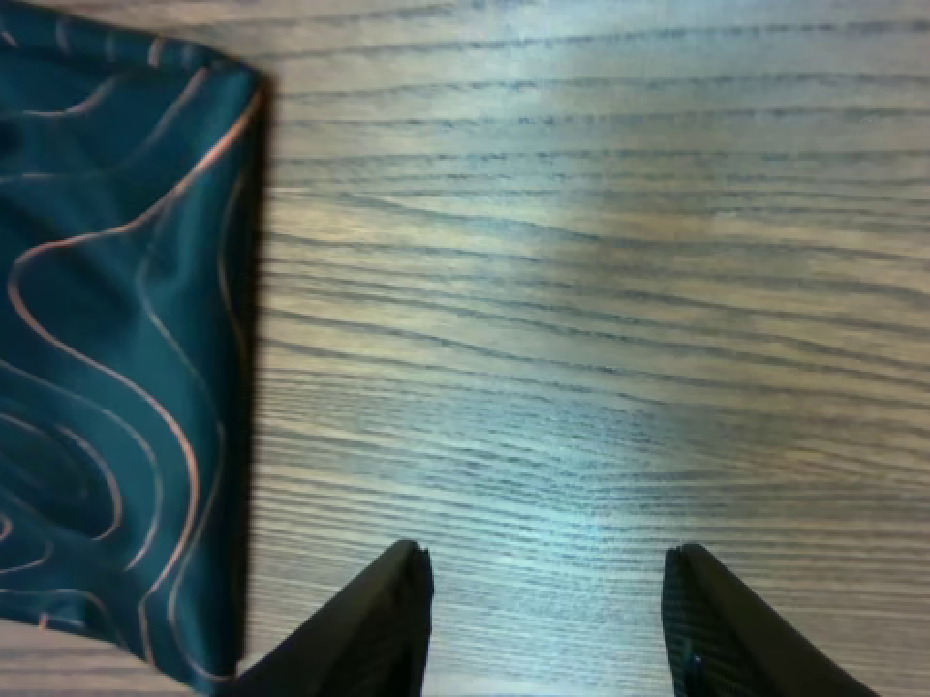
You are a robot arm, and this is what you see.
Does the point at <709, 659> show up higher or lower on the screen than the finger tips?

lower

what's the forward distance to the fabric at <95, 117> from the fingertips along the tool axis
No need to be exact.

roughly 10 cm

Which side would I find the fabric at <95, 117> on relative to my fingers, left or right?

left

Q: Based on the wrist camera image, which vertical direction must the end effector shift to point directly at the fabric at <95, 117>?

up

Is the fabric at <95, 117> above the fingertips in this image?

yes

